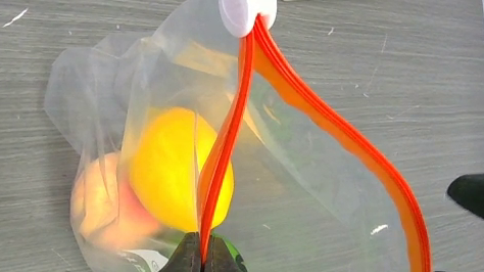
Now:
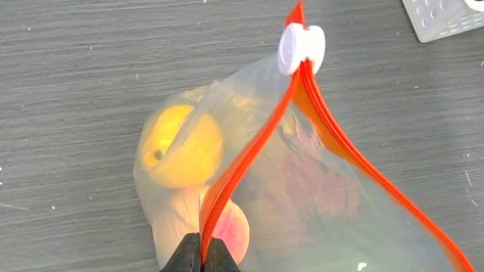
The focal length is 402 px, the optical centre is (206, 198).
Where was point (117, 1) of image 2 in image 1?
out of view
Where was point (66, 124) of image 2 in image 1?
out of view
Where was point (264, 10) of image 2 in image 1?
out of view
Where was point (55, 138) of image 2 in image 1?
out of view
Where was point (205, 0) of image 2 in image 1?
out of view
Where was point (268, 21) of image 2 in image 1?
out of view
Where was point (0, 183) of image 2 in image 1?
out of view
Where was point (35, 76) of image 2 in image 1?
out of view
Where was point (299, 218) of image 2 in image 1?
hidden
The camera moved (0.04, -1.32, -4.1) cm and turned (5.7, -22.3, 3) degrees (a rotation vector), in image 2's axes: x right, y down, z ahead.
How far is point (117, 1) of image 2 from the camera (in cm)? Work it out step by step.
Match in image 1: out of view, so can't triangulate
Estimated depth ≈ 41.7 cm
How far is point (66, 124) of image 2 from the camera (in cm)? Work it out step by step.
Match in image 1: out of view, so can't triangulate
Estimated depth ≈ 39.5 cm
